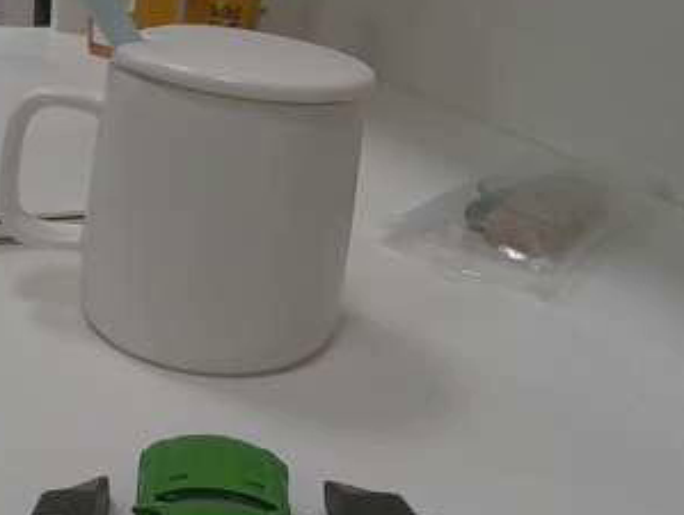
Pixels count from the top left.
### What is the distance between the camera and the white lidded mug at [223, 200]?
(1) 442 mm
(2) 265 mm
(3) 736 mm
2

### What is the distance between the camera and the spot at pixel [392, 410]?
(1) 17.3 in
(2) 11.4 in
2

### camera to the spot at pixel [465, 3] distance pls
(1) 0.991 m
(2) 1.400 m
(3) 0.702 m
3

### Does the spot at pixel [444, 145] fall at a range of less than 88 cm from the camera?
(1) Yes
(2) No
1

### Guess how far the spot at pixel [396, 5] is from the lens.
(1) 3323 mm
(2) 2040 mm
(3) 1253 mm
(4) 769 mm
4

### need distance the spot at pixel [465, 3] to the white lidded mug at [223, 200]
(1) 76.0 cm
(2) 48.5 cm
2

